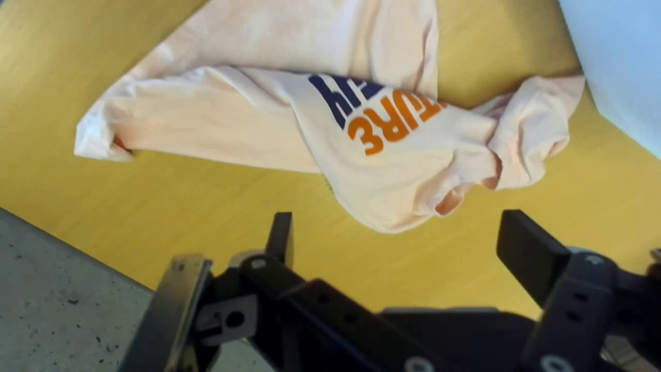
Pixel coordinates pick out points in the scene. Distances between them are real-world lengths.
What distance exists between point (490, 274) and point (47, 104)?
57.4cm

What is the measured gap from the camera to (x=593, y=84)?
36.3 cm

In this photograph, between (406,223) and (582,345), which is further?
(406,223)

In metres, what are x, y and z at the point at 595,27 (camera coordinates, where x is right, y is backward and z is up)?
(0.208, -0.299, 0.126)

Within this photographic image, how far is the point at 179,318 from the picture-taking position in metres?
0.089

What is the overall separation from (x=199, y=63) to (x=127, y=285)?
32.1cm

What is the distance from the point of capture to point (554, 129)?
0.372m

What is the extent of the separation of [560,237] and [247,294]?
53.9 cm

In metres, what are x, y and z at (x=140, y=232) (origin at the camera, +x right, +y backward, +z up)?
(-0.225, -0.449, -0.054)

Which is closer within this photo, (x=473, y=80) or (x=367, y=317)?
(x=367, y=317)

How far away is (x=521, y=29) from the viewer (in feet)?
1.133

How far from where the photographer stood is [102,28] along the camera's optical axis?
313mm

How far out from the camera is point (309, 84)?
34.7cm

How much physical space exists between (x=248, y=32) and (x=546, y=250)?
11.35 inches

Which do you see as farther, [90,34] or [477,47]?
[477,47]

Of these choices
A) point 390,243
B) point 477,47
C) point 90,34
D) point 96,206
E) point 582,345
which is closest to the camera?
point 582,345

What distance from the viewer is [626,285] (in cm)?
10.8

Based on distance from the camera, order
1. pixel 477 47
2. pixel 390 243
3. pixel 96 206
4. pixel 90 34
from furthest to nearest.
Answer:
pixel 390 243 → pixel 96 206 → pixel 477 47 → pixel 90 34

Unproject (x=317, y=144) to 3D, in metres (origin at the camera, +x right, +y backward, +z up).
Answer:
(-0.014, -0.380, 0.043)

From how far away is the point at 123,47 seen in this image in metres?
0.324

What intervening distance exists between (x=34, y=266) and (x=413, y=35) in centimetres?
46.0

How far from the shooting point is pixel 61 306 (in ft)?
1.353

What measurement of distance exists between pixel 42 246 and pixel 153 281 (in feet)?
0.429
